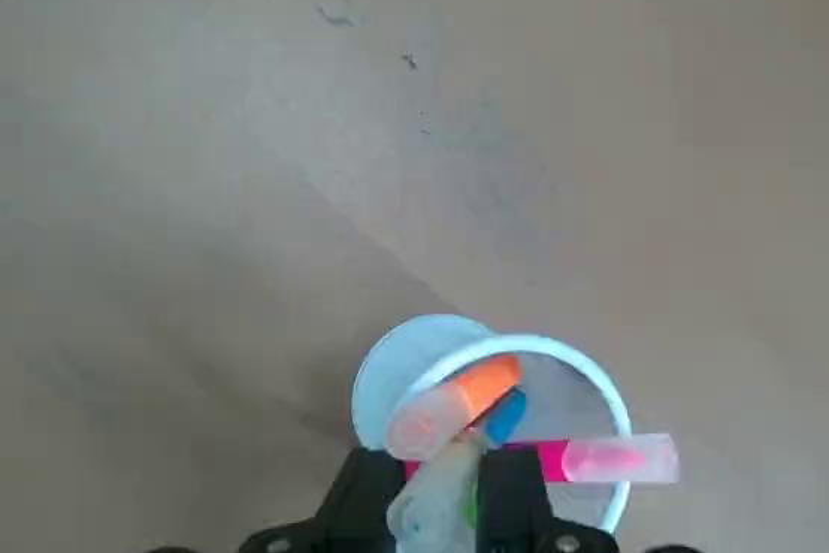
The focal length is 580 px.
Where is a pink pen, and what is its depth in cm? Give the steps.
Pixel: (635, 458)
Edges: (592, 438), (592, 482)
Size in the image = 482 - 438 = 44 px
Real size ≈ 1.4 cm
Distance = focal length * real size / size in the image = 580 * 1.4 / 44 = 18.5 cm
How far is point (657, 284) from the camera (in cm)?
30.5
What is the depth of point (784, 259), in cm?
33.2
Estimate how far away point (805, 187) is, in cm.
33.2
